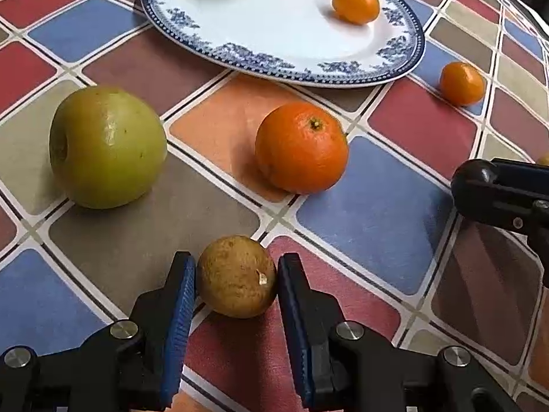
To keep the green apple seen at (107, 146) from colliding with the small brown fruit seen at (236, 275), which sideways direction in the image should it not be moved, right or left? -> right
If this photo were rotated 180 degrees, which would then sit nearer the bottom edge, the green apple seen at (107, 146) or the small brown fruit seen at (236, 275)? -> the green apple
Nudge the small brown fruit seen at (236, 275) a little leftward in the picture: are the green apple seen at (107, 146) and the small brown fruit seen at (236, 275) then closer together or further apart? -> closer together
